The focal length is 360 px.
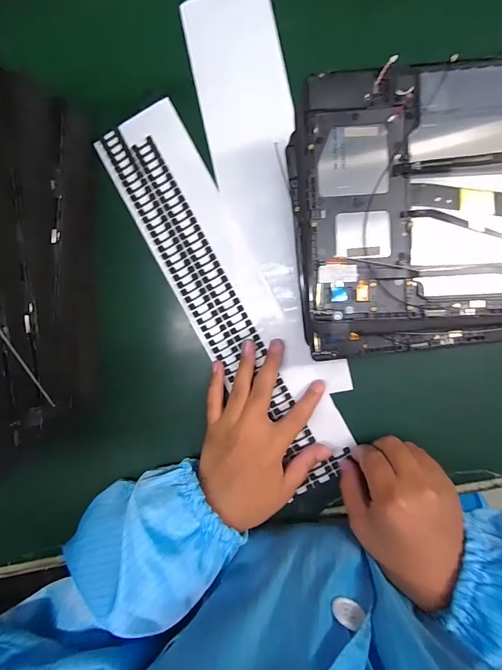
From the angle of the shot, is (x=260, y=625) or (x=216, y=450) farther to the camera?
(x=216, y=450)

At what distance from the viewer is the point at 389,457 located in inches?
10.14

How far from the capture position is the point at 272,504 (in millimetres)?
273

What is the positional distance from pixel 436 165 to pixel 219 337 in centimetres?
19.5

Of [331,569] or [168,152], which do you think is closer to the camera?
[331,569]

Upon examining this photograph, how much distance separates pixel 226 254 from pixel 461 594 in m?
0.279

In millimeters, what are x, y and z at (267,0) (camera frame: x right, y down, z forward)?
(13, -272, 296)

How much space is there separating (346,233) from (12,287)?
0.209m

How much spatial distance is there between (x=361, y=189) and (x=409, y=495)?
19.0 cm

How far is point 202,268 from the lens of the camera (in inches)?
12.10

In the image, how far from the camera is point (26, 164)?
0.244 metres

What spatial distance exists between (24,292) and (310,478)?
0.257 meters

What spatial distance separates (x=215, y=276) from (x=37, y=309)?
13.3 centimetres

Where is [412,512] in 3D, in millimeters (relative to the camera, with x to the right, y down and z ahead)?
(99, 109, 223)

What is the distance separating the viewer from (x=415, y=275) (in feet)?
0.710

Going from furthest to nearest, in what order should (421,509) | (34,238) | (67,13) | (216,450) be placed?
(67,13) → (216,450) → (34,238) → (421,509)

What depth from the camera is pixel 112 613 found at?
0.751ft

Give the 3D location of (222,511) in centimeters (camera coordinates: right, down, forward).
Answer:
(-2.1, 12.9, 26.5)

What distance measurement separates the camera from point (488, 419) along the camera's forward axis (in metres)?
0.320

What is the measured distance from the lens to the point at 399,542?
0.227 meters

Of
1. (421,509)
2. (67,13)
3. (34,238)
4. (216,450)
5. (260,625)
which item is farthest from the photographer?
(67,13)

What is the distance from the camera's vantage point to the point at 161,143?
30.6 cm

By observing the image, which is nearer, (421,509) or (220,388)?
(421,509)
